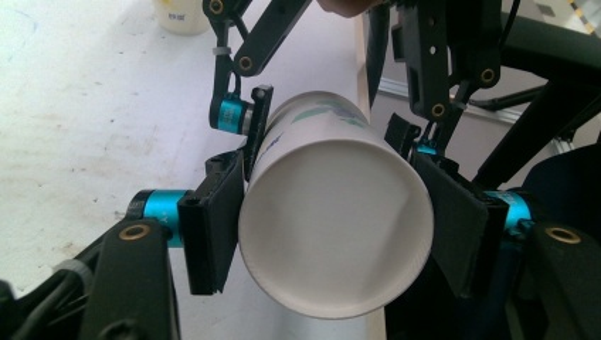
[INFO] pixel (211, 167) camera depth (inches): 3.7
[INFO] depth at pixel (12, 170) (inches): 8.0
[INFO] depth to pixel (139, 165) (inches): 8.7
